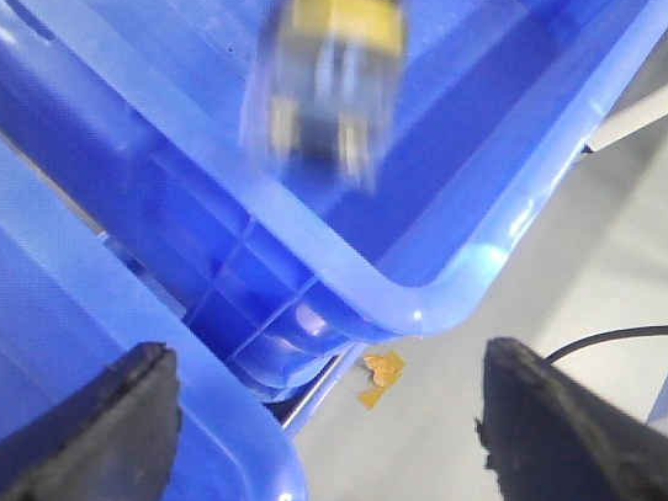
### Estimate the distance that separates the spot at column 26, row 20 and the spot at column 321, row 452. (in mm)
Straight line: 1077 mm.

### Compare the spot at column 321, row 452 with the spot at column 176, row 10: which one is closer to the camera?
The spot at column 176, row 10 is closer to the camera.

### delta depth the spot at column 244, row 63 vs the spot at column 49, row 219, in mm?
259 mm.

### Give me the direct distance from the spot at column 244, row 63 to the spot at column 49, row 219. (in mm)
My estimate is 287 mm.

